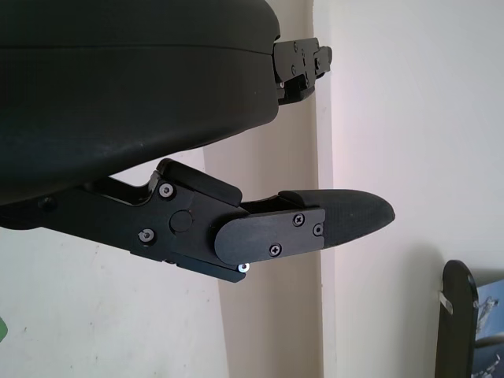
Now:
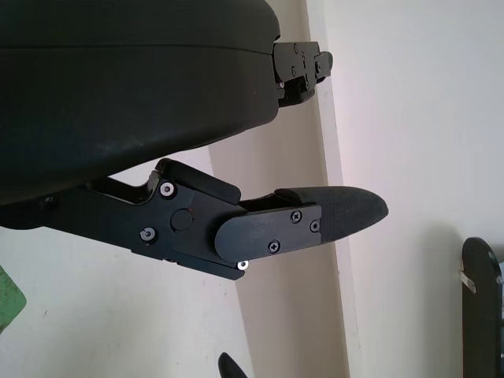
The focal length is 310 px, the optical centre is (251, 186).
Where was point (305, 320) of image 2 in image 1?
[285, 329]
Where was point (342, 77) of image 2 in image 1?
[339, 93]
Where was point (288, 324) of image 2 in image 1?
[268, 332]
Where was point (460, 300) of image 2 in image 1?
[437, 319]
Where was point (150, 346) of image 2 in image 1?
[129, 357]
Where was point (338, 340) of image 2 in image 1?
[316, 351]
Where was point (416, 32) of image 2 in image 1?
[415, 55]
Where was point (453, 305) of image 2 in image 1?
[430, 323]
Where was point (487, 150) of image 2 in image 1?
[474, 176]
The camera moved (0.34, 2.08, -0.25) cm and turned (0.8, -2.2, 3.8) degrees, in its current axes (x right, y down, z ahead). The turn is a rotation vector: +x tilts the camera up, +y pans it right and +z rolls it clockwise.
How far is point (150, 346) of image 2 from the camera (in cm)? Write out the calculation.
Match in image 1: (129, 357)
Lens distortion: small
With the camera's turn undone = (129, 357) rotated by (-0.8, 2.2, -3.8) degrees = (153, 368)
Shift in y = 368 - 346 = 22 px
Pixels from centre = 368 - 186 = 182 px
Depth = (focal length × move down - pixels from centre × move ahead) / shift = (310 × 2.08 - 182 × (-0.25)) / 22 = (644.8 - (-45.5)) / 22 = 690.3 / 22 = 31.4 cm
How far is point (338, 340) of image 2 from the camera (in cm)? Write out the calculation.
Match in image 1: (316, 351)
Lens distortion: small
With the camera's turn undone = (316, 351) rotated by (-0.8, 2.2, -3.8) degrees = (340, 353)
Shift in y = 353 - 340 = 13 px
Pixels from centre = 353 - 186 = 167 px
Depth = (focal length × move down - pixels from centre × move ahead) / shift = (310 × 2.08 - 167 × (-0.25)) / 13 = (644.8 - (-41.75)) / 13 = 686.55 / 13 = 52.8 cm
